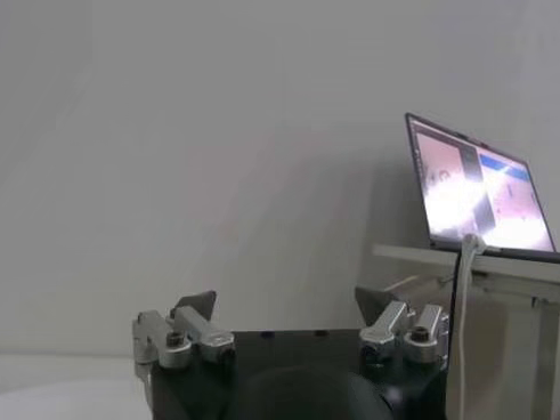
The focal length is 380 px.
the point at <356, 124> depth value ... 28.5 inches
nearer the camera, the point at <78, 17> or the laptop near <480, 188> ... the point at <78, 17>
the point at <537, 260> vs the point at <228, 96> farther ... the point at <228, 96>
distance from the laptop near <480, 188> to the point at <537, 260> ... 14.5 inches
